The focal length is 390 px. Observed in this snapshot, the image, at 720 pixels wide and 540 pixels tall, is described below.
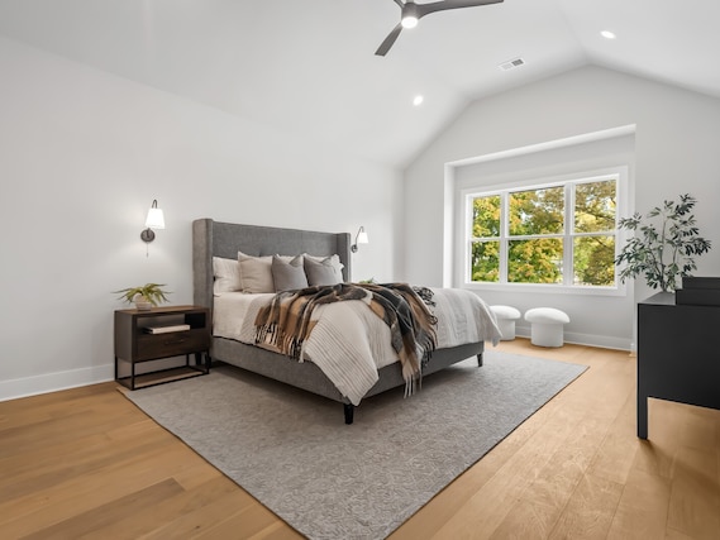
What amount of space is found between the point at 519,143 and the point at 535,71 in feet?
2.85

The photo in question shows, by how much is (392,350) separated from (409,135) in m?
4.12

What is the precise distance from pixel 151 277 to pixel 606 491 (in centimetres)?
369

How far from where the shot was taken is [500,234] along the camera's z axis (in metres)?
5.90

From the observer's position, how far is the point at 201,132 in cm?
400

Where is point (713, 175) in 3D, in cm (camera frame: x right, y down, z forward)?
(355, -95, 391)

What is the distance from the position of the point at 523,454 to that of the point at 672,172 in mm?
3804

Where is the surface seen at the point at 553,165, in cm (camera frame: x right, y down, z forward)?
(261, -142, 528)

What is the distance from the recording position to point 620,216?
15.6ft

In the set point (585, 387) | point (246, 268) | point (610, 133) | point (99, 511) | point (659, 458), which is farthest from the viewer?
point (610, 133)

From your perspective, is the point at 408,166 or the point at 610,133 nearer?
the point at 610,133

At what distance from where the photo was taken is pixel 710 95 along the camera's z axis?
389 cm

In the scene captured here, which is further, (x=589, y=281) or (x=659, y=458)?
(x=589, y=281)

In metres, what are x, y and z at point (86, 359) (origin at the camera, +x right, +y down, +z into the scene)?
(-2.27, 0.75, 3.28)

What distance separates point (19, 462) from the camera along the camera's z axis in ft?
6.49

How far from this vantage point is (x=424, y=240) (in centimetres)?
633

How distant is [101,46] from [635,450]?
461 centimetres

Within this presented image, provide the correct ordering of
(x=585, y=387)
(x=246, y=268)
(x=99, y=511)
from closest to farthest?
(x=99, y=511) < (x=585, y=387) < (x=246, y=268)

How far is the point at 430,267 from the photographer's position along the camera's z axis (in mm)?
6241

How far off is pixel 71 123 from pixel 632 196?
18.5ft

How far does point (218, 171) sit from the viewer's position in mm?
4137

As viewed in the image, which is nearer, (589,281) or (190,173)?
(190,173)

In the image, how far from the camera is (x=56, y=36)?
9.77 feet
